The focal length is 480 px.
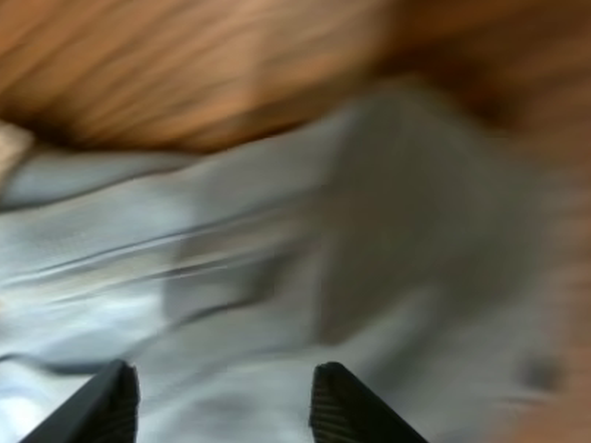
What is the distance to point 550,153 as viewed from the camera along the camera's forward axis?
0.112 metres

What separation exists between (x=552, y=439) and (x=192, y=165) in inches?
5.30

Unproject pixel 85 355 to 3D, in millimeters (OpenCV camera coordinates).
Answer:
(-62, 40, 135)

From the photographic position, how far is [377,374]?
0.450ft

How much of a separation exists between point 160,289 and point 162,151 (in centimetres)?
3.7

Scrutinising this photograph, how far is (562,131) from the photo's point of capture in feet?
0.359

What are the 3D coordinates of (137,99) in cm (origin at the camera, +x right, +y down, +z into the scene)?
(-4.1, -3.1, 11.7)

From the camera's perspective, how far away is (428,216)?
11.9 centimetres

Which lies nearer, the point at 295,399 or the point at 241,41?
the point at 241,41

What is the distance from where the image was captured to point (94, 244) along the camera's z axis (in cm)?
11.9

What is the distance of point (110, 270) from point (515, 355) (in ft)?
0.367

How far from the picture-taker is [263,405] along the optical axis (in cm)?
14.2

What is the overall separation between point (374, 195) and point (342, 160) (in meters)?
0.012

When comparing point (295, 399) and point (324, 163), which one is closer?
point (324, 163)

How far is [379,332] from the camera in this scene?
0.131m

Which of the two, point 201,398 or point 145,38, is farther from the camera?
point 201,398

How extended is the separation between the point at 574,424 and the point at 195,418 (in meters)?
0.110

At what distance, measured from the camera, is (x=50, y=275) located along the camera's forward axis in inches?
4.76

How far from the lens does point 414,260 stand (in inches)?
4.87

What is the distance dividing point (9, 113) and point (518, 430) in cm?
17.7

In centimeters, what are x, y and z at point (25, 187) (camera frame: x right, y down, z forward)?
(-7.2, -0.9, 11.7)
